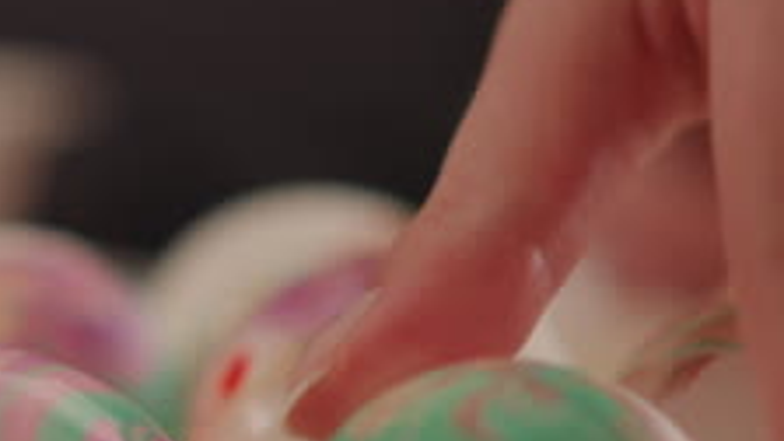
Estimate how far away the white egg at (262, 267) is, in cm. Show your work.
Edges: (151, 412), (389, 199)
True size ≈ 5.4 cm
Apparent size = √((389 − 151)² + (412 − 199)²) = 319 px
Focal length ≈ 4120 px
Depth = focal length × true size / apparent size = 4120 × 5.4 / 319 = 69.7 cm
